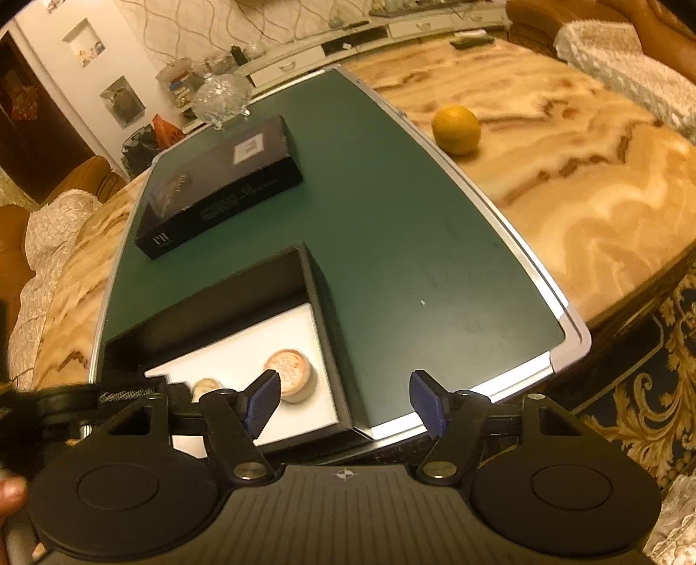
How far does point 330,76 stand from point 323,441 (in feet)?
2.60

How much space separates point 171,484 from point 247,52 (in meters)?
2.37

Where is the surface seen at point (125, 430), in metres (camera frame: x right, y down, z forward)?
(-0.058, 0.035, 0.067)

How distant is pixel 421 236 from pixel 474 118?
184mm

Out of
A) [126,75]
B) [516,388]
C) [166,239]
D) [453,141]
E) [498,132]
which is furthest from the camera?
[126,75]

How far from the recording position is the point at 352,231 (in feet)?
1.13

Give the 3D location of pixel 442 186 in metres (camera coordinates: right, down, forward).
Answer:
(0.110, -0.127, 0.340)

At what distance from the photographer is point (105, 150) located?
1.76 meters

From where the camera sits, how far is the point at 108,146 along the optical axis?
1746 mm

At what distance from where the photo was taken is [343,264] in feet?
1.06

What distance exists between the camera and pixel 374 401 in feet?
0.79

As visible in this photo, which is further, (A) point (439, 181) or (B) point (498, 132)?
(B) point (498, 132)

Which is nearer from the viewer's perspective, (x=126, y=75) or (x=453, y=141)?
(x=453, y=141)

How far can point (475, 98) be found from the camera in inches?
18.00

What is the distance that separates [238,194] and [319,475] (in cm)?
42.0

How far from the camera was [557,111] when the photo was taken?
1.259ft

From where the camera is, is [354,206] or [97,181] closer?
[354,206]

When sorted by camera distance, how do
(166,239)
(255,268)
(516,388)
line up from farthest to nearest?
(166,239) > (255,268) > (516,388)

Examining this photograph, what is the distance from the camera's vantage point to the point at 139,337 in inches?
11.94

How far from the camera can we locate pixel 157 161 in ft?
2.44

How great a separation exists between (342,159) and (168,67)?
6.569 ft

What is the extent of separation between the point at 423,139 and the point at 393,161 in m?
0.06

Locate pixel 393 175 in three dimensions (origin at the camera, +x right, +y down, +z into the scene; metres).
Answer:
(0.059, -0.150, 0.373)
